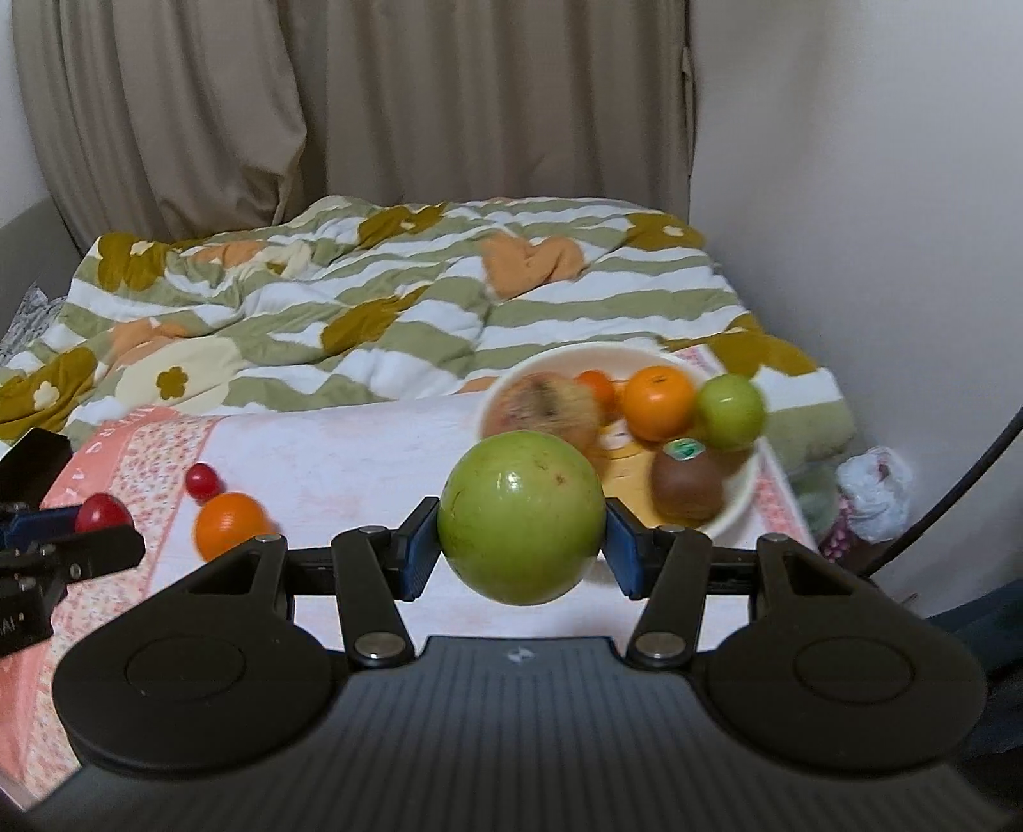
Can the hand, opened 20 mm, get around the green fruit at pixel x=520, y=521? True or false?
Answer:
false
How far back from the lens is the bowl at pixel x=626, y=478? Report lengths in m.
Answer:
About 0.325 m from the camera.
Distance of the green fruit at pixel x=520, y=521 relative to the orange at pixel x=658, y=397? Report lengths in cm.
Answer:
23.5 cm or so.
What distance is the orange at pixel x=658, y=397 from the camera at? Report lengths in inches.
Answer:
Around 12.8 in.
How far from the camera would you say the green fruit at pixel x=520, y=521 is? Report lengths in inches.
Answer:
I'd say 4.4 in.
